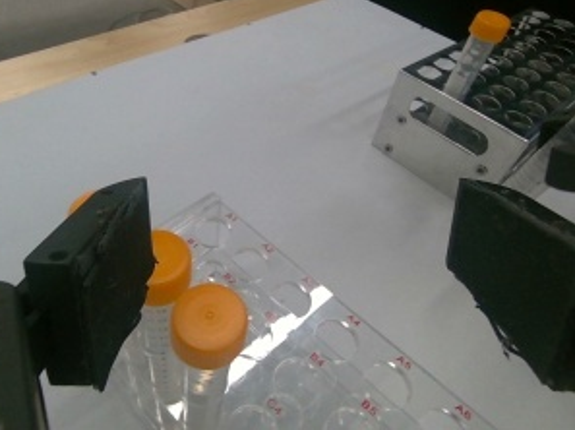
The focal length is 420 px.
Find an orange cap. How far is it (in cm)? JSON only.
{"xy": [210, 320], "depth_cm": 11.1}
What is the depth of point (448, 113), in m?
0.306
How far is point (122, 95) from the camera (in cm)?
37.7
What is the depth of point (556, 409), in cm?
22.5
